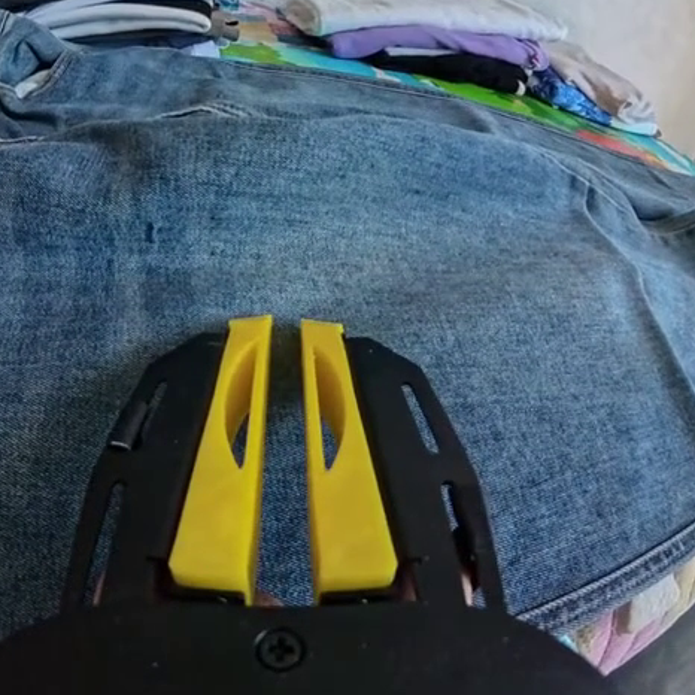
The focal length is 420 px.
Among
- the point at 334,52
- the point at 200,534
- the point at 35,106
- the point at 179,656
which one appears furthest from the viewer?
the point at 334,52

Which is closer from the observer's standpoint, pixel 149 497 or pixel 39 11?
pixel 149 497

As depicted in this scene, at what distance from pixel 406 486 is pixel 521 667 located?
3.9 centimetres

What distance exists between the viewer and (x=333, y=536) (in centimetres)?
7.0

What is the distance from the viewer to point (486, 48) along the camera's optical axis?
611 mm

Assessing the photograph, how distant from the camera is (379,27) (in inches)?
21.89

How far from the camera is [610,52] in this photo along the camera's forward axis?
0.992m

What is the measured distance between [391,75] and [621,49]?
1.035m

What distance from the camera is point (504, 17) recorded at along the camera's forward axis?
60.9cm

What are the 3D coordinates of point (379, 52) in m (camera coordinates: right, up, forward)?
(0.065, 0.474, 0.585)

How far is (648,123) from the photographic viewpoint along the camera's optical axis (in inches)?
31.31

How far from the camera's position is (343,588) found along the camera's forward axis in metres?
0.064

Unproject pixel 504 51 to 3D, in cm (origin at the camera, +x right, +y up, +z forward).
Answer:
(30.1, 52.1, 62.2)

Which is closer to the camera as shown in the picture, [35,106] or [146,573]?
[146,573]

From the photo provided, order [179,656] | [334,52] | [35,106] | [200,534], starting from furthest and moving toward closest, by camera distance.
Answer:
1. [334,52]
2. [35,106]
3. [200,534]
4. [179,656]

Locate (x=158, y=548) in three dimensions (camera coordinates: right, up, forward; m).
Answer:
(-0.031, -0.035, 0.063)

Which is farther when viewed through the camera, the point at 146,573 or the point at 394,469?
the point at 394,469

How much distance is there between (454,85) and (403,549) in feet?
2.468

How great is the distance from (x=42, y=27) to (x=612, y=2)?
1429 millimetres

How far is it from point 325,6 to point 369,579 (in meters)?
0.742

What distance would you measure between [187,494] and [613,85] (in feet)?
3.489

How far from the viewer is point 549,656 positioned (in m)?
0.049

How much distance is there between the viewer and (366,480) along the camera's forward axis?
7.9 cm
